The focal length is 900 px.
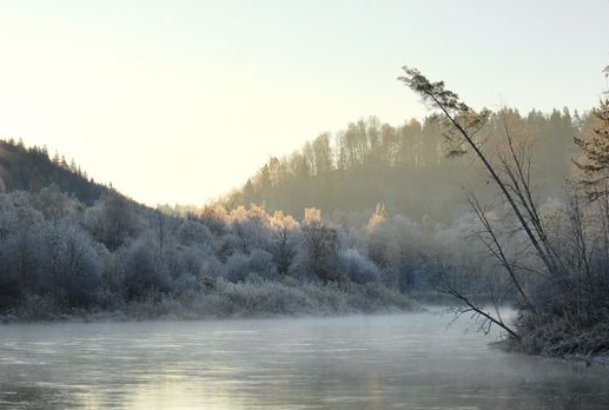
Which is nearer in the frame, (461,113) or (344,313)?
(461,113)

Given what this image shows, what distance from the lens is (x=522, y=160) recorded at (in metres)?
32.9

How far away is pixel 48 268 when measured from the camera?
5971cm

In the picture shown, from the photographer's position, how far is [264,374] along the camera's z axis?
2392cm

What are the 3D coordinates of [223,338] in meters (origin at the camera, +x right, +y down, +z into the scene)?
(-3.58, 5.90, 39.71)

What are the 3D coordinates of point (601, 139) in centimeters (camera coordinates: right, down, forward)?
(1126, -248, 3421)

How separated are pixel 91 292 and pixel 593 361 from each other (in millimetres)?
39940

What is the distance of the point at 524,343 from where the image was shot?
31241mm

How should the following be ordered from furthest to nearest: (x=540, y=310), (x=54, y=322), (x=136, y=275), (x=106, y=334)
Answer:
(x=136, y=275) → (x=54, y=322) → (x=106, y=334) → (x=540, y=310)

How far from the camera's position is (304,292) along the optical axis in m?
70.6

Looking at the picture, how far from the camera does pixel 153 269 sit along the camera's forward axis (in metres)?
65.6

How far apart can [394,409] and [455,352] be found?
15341mm

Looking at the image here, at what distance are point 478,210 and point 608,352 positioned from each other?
22.2ft

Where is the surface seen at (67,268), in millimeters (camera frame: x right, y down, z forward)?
(-15685, 4179, 59889)

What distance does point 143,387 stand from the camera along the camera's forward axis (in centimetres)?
2098

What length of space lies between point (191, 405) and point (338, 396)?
10.8 ft

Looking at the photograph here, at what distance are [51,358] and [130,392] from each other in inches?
386

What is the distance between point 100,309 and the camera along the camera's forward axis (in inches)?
2333

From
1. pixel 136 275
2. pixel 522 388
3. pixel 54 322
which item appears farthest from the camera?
pixel 136 275

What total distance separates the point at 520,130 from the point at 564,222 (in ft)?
16.6

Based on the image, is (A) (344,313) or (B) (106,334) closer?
(B) (106,334)

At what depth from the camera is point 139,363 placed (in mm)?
27248

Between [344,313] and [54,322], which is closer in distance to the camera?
[54,322]
